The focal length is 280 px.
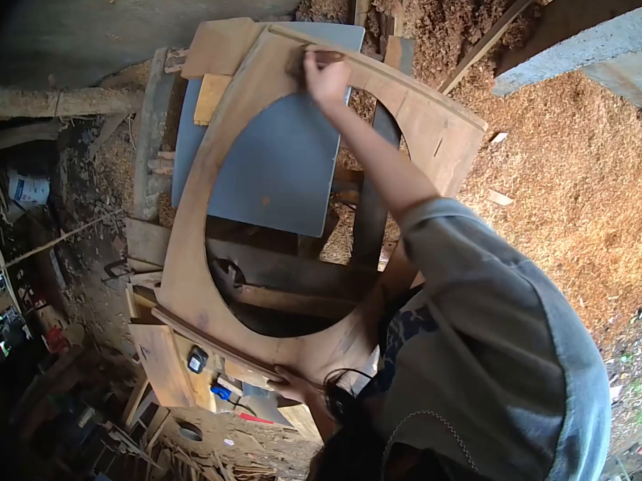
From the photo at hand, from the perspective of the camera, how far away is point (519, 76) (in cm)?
50.6

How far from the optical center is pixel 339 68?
362mm

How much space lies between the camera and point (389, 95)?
1.507ft

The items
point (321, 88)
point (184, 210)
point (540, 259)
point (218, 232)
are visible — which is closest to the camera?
point (321, 88)

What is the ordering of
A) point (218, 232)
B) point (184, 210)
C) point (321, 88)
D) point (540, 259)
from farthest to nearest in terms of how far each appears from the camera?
point (540, 259) > point (218, 232) > point (184, 210) > point (321, 88)

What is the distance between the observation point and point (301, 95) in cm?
48.2

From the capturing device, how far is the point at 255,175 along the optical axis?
535 mm

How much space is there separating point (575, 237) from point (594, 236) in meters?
0.183

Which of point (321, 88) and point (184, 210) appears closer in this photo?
point (321, 88)

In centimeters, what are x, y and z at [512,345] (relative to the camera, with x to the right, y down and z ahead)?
(12.0, 7.0, 13.5)

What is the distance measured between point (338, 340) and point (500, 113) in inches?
38.09

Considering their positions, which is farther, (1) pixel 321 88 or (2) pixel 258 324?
(2) pixel 258 324

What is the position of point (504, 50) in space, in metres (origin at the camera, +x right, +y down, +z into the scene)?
(0.478, -0.534, 0.490)

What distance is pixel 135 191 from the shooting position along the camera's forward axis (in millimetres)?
658

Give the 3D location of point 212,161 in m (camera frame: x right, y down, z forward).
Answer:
(-0.223, -0.154, 0.505)

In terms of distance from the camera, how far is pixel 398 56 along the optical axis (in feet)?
1.475

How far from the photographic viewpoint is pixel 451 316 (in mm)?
210

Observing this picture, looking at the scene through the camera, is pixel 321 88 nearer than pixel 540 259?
Yes

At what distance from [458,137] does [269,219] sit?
1.394 feet

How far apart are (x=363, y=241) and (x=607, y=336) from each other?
2191 millimetres

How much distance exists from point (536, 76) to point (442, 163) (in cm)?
43.2

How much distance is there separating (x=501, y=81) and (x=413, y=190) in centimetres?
67.5

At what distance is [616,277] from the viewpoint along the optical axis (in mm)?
974
